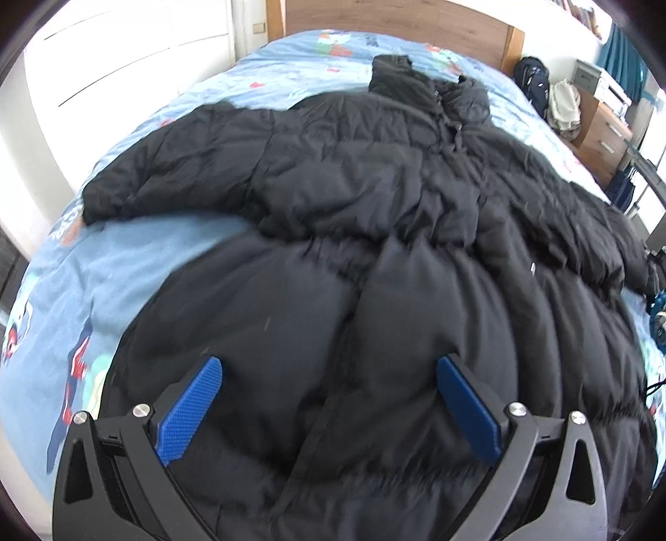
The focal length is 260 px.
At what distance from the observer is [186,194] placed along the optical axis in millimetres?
228

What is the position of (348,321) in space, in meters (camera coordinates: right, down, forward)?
(0.008, 0.027, 0.134)

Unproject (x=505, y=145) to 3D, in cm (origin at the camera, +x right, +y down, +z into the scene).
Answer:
(26.7, -19.6, 29.5)

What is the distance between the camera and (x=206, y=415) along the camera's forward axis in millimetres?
100

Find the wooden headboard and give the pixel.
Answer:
(396,16)

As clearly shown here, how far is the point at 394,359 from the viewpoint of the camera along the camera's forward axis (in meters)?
0.111

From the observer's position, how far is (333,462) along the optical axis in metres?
0.091

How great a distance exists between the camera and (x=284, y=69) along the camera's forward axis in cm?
68.9

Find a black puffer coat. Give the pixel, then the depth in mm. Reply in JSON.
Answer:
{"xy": [374, 199], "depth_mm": 186}

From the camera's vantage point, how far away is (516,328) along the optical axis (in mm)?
134

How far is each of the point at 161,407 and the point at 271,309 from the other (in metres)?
0.072

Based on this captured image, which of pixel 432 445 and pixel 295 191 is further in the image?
pixel 295 191

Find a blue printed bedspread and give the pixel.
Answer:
(103, 266)

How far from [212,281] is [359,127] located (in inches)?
10.95

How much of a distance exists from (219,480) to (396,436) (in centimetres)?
8.7

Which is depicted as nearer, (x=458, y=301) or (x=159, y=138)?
(x=458, y=301)

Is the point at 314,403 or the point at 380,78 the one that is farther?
the point at 380,78

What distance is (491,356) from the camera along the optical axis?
0.370 feet

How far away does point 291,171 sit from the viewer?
0.662ft

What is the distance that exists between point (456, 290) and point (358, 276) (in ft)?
0.199
